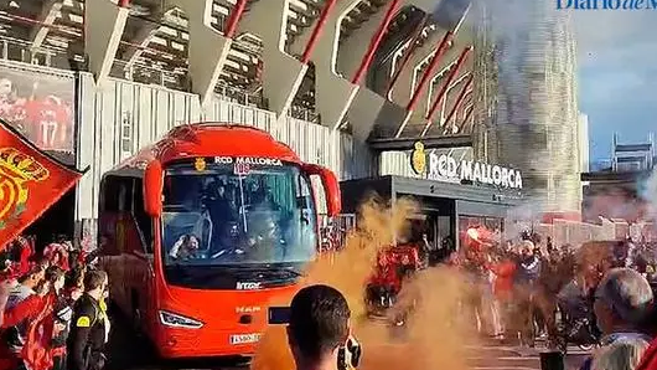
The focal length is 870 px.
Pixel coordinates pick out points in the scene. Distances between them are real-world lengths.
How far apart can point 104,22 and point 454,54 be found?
5.37m

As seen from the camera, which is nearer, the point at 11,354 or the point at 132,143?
the point at 11,354

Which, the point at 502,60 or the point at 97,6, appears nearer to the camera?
the point at 502,60

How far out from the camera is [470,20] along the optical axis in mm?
5823

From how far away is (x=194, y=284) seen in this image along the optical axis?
7.41m

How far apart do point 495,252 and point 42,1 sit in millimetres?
9988

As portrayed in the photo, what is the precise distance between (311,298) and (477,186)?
1040cm

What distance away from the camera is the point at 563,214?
513cm

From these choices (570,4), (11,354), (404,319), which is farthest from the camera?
(404,319)

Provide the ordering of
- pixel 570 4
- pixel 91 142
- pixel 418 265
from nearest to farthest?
pixel 570 4 < pixel 418 265 < pixel 91 142

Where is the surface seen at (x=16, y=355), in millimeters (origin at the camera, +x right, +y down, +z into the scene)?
(-1715, 939, 4832)

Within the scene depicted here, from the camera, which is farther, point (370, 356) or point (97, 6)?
point (97, 6)

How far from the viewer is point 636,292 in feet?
8.74

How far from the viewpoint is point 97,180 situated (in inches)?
451

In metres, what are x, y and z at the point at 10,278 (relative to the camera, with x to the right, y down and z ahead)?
(-2.00, 0.59, 5.52)

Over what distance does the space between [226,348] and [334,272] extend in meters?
1.10

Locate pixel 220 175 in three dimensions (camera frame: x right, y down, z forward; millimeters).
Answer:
(-881, -75, 7119)

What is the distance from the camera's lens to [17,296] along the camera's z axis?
5.35 m

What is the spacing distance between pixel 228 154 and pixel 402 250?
274cm

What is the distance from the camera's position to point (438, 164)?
1828 cm

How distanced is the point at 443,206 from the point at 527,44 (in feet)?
35.1

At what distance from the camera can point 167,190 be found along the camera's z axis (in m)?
7.20

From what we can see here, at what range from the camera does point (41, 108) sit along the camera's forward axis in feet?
35.4
